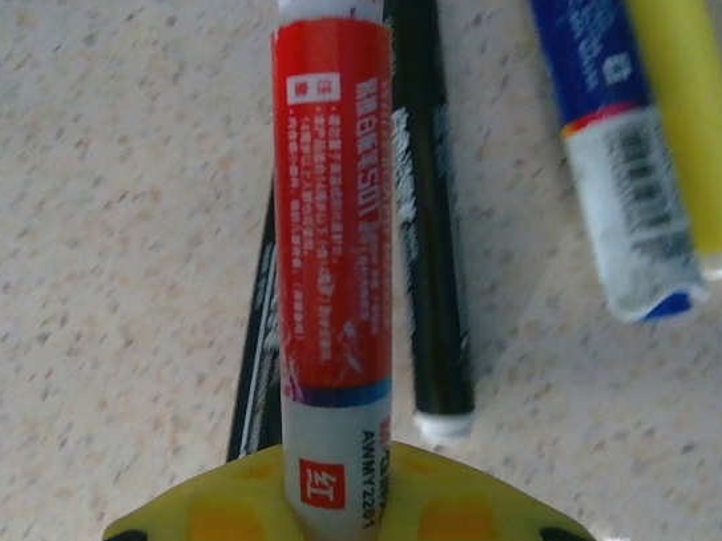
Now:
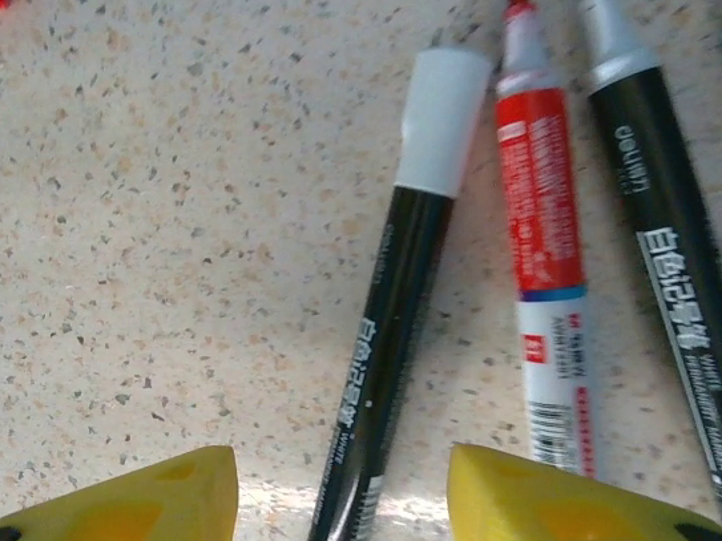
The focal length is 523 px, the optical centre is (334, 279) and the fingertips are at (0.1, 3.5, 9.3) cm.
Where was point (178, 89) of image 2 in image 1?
[77, 59]
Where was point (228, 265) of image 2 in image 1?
[124, 208]
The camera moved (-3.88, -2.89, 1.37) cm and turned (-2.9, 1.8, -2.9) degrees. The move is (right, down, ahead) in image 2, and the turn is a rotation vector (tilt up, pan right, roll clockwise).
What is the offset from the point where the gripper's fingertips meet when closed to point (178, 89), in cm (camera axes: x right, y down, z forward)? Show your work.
In image 1: (77, 59)
Lens distortion: small
Without the rotation = (77, 59) rotated by (2.9, -1.8, 2.9) degrees = (62, 9)
Disparity in x = 62 - 178 = -116 px
Pixels from centre = 62 - 334 = -272 px
Depth = (focal length * move right - pixels from centre * move ahead) / disparity = (523 * (-3.88) - (-272) * 1.37) / (-116) = (-2029.24 - (-372.64)) / (-116) = -1656.6 / (-116) = 14.3 cm
Right of the camera = (x - centre x) * depth / focal length = (178 - 334) * 14.3 / 523 = -4.3 cm
Down from the camera = (y - centre y) * depth / focal length = (89 - 279) * 14.3 / 523 = -5.2 cm
From the fingertips = (right, down, depth) - fingertips = (-4.3, -5.2, 14.3) - (0.1, 3.5, 9.3) = (-4.4, -8.7, 5.0) cm
Between the fingers? no
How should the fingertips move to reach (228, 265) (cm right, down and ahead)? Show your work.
In image 1: (124, 208)
Lens distortion: small
Without the rotation = (124, 208) rotated by (2.9, -1.8, 2.9) degrees = (107, 168)
Disparity in x = 107 - 228 = -121 px
Pixels from centre = 107 - 334 = -227 px
Depth = (focal length * move right - pixels from centre * move ahead) / disparity = (523 * (-3.88) - (-227) * 1.37) / (-121) = (-2029.24 - (-310.99)) / (-121) = -1718.25 / (-121) = 14.2 cm
Right of the camera = (x - centre x) * depth / focal length = (228 - 334) * 14.2 / 523 = -2.9 cm
Down from the camera = (y - centre y) * depth / focal length = (265 - 279) * 14.2 / 523 = -0.4 cm
From the fingertips = (right, down, depth) - fingertips = (-2.9, -0.4, 14.2) - (0.1, 3.5, 9.3) = (-3.0, -3.9, 4.9) cm
Between the fingers? no
